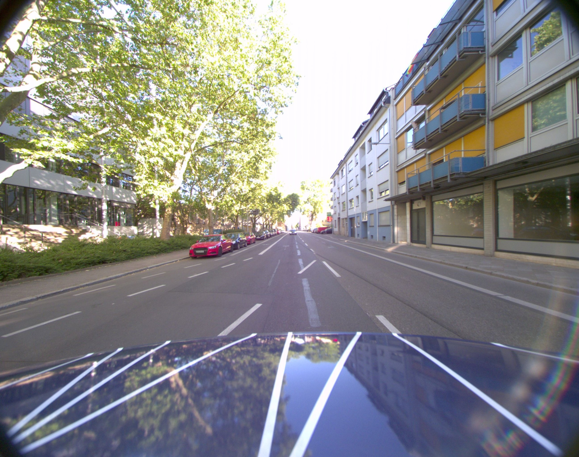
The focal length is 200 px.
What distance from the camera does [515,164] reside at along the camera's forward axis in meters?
7.06

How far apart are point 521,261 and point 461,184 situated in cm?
412

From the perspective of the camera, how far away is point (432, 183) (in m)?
10.5

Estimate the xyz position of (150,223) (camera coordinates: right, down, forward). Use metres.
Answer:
(-25.45, -1.40, 36.92)

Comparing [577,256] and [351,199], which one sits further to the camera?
[351,199]

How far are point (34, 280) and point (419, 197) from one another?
19.2 metres

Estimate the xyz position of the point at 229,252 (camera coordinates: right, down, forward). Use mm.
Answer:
(-4514, 1644, 15027)

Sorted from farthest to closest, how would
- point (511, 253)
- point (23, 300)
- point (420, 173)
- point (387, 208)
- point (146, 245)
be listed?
point (387, 208)
point (146, 245)
point (420, 173)
point (511, 253)
point (23, 300)

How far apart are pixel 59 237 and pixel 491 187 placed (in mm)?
25086

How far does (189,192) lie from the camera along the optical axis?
125 feet

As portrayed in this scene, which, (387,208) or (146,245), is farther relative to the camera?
(387,208)

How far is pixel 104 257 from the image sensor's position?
969 centimetres

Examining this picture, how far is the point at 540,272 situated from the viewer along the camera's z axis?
673 centimetres

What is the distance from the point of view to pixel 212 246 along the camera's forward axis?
12195 millimetres

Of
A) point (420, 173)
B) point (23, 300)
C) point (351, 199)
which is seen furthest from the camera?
point (351, 199)

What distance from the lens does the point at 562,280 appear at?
5.68 metres

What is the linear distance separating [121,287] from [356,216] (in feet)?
86.2

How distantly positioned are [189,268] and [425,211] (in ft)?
48.0

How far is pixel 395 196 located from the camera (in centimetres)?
1720

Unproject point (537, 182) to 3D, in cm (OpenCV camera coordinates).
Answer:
(884, -173, 730)

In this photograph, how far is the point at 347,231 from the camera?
3462 cm

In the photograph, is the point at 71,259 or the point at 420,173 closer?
the point at 71,259

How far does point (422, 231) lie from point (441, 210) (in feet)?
5.64
